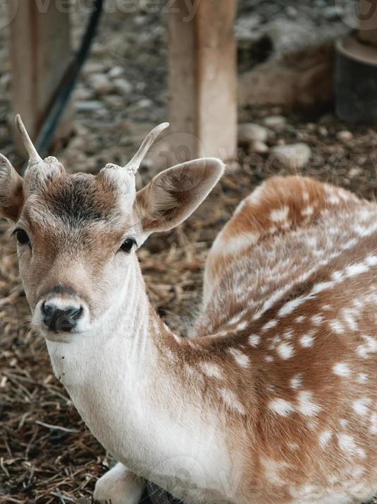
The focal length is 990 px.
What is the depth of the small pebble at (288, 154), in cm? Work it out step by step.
Endpoints: (269, 155), (311, 152)
True size ≈ 22.4 cm
Size in the image = √((311 - 269)² + (155 - 152)²) = 42 px
Depth = focal length · true size / size in the image = 990 · 22.4 / 42 = 528.0 cm
